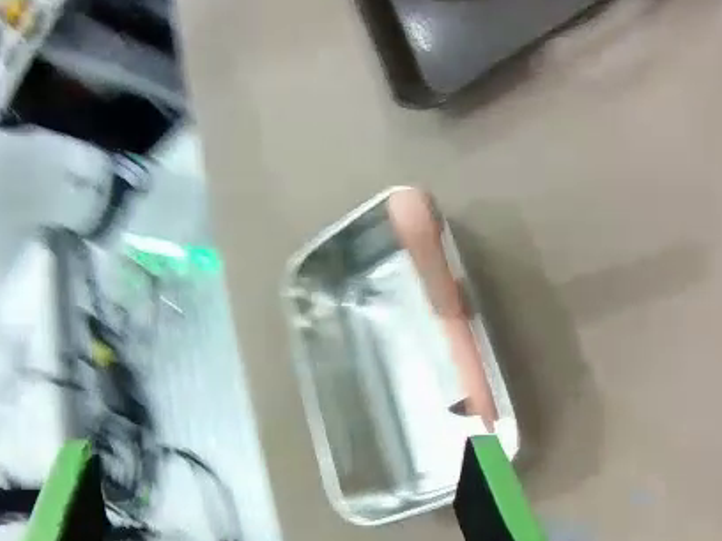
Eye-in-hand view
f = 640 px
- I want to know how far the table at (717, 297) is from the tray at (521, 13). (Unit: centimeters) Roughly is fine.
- About 23cm.
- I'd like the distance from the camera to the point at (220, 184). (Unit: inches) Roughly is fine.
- Depth: 24in.
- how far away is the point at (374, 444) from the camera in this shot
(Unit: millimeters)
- The depth is 410mm.
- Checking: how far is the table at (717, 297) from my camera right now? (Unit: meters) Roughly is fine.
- I'd say 0.30m.
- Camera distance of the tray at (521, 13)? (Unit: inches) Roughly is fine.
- Around 16in.
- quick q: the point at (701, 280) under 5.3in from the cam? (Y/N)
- N.
